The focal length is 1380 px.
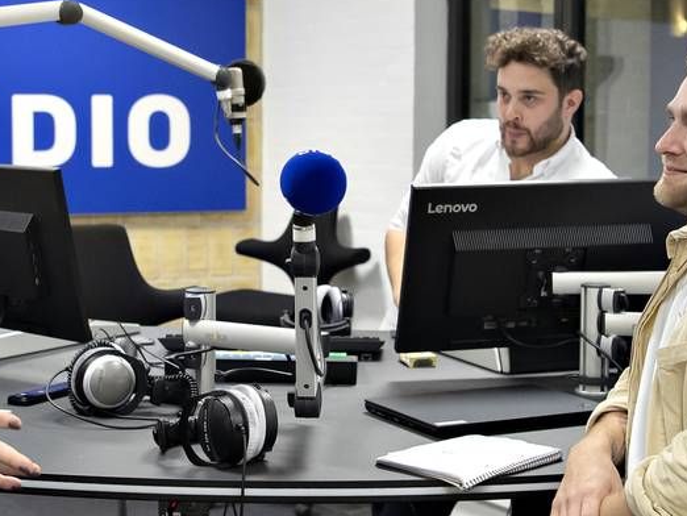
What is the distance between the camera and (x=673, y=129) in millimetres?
2060

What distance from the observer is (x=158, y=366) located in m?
2.80

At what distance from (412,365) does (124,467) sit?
3.34 ft

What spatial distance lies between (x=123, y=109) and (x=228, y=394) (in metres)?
3.99

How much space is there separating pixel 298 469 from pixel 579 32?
3.09 m

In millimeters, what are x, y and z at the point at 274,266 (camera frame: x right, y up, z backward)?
(-303, -38, -6056)

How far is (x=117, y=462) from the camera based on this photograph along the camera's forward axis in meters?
2.10

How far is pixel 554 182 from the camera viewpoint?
2674 millimetres

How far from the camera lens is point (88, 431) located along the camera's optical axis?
232 cm

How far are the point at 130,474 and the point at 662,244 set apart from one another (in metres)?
1.29

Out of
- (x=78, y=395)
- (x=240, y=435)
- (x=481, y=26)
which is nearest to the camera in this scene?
(x=240, y=435)

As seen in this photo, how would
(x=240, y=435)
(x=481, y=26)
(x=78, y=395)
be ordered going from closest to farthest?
(x=240, y=435) → (x=78, y=395) → (x=481, y=26)

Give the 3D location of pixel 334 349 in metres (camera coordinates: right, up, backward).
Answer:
(-0.02, -0.20, -3.06)

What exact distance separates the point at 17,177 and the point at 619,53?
8.70ft

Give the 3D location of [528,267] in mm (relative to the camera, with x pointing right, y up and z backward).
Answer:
(355, -20, -2689)

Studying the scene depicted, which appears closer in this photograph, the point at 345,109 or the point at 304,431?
the point at 304,431

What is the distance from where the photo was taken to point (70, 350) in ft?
10.1

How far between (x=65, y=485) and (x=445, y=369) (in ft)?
3.75

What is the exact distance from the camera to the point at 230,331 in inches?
91.7

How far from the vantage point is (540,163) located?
3.52 m

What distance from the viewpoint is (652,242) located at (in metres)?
2.81

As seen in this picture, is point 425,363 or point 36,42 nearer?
point 425,363

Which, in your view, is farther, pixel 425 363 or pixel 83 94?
pixel 83 94
